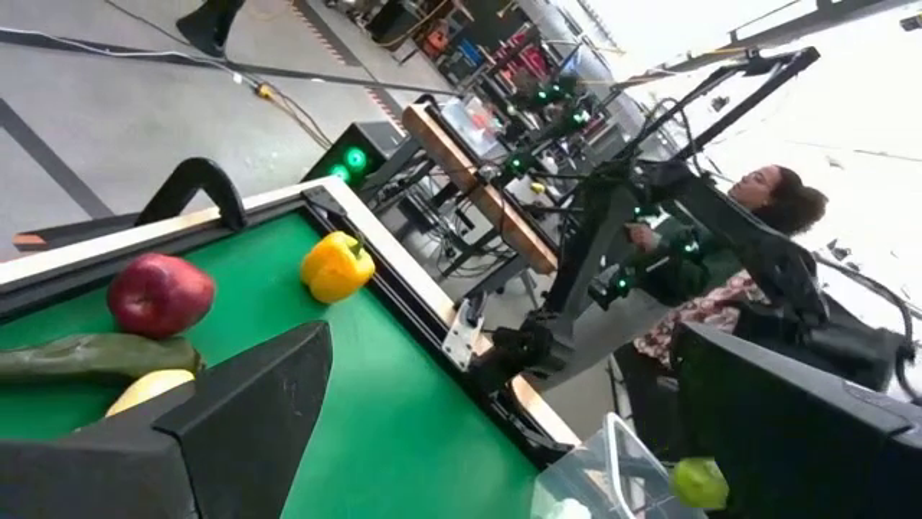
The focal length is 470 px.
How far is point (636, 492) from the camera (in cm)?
64.8
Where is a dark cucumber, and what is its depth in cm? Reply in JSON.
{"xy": [87, 358], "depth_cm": 30.9}
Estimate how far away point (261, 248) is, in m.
0.55
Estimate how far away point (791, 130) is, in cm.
456.1
